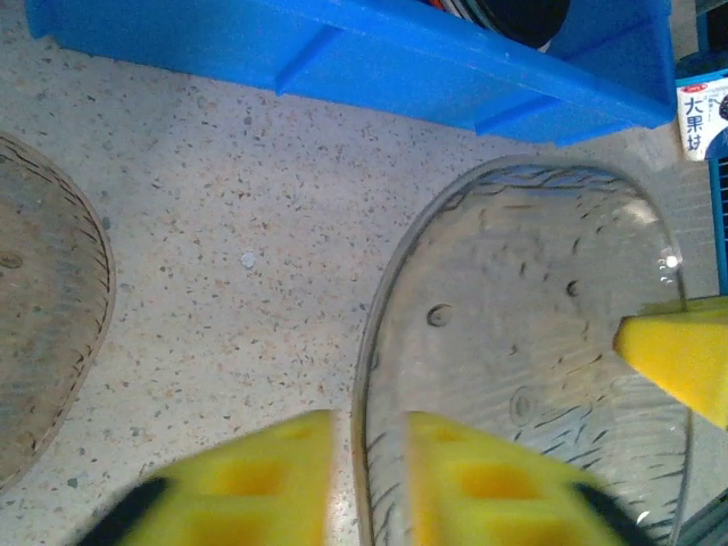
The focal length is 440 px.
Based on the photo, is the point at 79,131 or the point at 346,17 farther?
the point at 79,131

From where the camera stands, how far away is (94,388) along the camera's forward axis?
0.590 feet

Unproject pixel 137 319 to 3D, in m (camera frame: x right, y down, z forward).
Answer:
(-0.098, 0.020, 0.190)

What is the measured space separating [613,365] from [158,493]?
16.5cm

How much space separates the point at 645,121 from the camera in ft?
0.91

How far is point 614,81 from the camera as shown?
0.32m

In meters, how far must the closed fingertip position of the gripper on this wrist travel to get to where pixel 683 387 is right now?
0.12

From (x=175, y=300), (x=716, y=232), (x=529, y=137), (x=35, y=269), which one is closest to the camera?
(x=35, y=269)

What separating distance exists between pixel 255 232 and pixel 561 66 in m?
0.17

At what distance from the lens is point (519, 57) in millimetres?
194

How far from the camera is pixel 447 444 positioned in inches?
2.92

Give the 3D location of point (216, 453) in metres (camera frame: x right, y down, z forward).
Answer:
(-0.024, 0.029, 0.071)

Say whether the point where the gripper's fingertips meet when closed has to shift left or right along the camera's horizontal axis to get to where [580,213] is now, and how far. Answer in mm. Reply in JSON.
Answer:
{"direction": "right", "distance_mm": 72}

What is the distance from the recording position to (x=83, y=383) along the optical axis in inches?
7.00

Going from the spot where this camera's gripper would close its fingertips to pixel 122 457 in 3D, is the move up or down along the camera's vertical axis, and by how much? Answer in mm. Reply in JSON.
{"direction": "down", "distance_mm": 43}

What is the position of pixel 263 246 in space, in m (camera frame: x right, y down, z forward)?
(-0.051, -0.013, 0.225)

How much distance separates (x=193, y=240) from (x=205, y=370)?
61 mm

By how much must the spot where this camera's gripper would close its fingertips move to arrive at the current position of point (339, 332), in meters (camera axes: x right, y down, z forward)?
(-0.015, -0.001, 0.154)

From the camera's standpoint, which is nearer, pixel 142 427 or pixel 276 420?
pixel 142 427

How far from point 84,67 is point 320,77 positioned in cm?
10.2

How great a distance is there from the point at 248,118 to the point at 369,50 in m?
0.07

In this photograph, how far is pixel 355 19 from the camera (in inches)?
5.94

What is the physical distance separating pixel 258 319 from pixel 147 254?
0.06 metres

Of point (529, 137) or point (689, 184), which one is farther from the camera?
point (689, 184)

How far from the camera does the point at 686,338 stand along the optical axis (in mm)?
143

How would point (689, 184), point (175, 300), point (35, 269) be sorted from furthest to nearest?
point (689, 184), point (175, 300), point (35, 269)

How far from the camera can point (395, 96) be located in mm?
243
